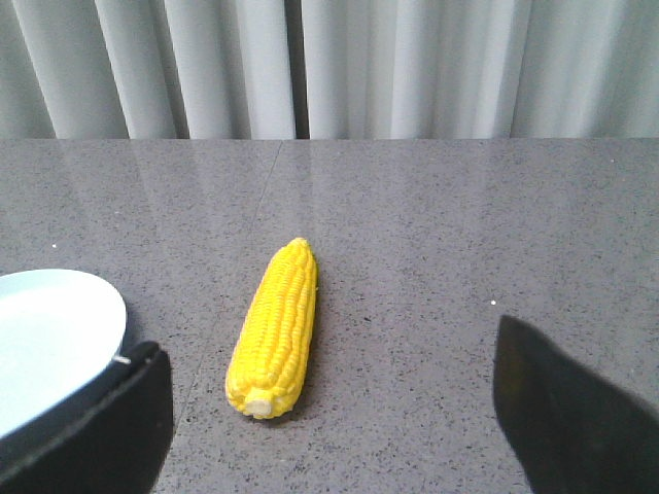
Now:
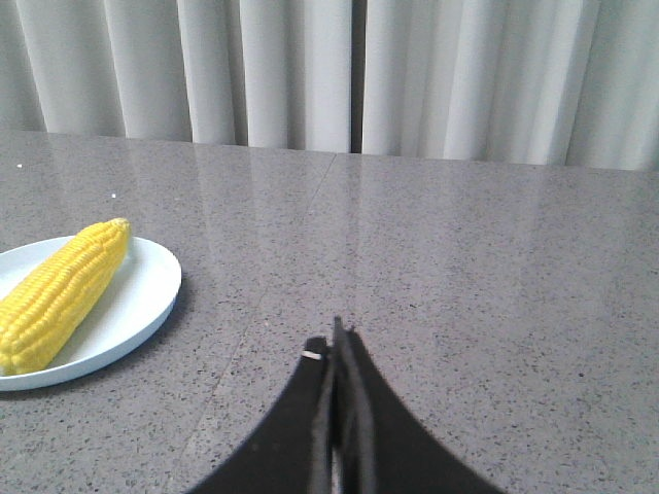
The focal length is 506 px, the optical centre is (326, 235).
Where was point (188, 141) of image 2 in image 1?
[124, 137]
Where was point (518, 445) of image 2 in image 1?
[473, 467]
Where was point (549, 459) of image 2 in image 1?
[502, 479]
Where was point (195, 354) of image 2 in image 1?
hidden
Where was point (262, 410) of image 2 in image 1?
[221, 459]
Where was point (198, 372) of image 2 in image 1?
hidden
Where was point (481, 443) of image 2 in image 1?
[438, 469]
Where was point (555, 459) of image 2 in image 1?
[508, 479]
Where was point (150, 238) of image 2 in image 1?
[90, 265]
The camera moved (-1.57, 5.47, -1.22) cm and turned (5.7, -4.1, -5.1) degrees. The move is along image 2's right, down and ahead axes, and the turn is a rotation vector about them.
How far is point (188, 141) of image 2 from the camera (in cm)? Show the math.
Match in image 1: (124, 137)
Lens distortion: small
Corrected for the turn = (124, 137) rotated by (-5.7, 4.1, 5.1) degrees = (174, 175)
Disparity in y = 175 - 141 = 34 px
Pixels from centre = 175 - 235 = -60 px
Depth = (focal length * move down - pixels from centre * move ahead) / disparity = (506 * 5.47 - (-60) * (-1.22)) / 34 = (2767.82 - 73.2) / 34 = 2694.62 / 34 = 79.3 cm
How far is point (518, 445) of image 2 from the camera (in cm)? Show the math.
Match in image 1: (473, 467)
Lens distortion: small
Corrected for the turn = (473, 467) rotated by (-5.7, 4.1, 5.1) degrees = (497, 553)
Disparity in y = 553 - 445 = 108 px
Pixels from centre = 553 - 235 = 318 px
Depth = (focal length * move down - pixels from centre * move ahead) / disparity = (506 * 5.47 - 318 * (-1.22)) / 108 = (2767.82 - (-387.96)) / 108 = 3155.78 / 108 = 29.2 cm
